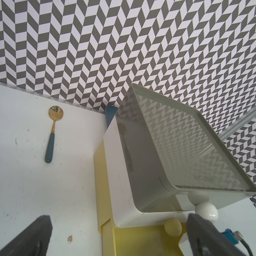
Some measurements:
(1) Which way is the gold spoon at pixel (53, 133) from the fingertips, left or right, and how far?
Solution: 0.158 m left.
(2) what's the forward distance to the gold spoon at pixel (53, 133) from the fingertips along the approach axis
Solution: 0.287 m.
